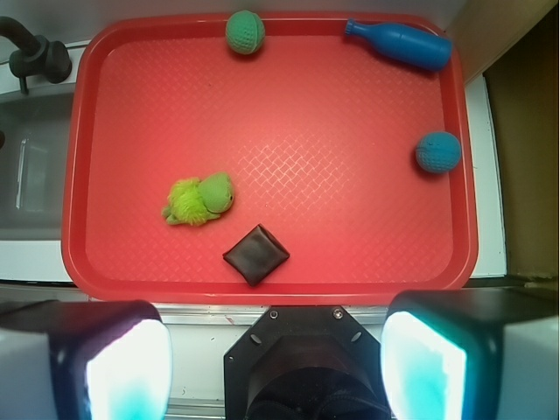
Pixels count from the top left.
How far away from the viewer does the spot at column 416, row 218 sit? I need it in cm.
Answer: 28.9 centimeters
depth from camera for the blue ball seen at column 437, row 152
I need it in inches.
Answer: 10.3 inches
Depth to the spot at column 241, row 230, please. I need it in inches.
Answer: 11.4 inches
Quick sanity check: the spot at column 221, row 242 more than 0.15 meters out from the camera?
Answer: yes
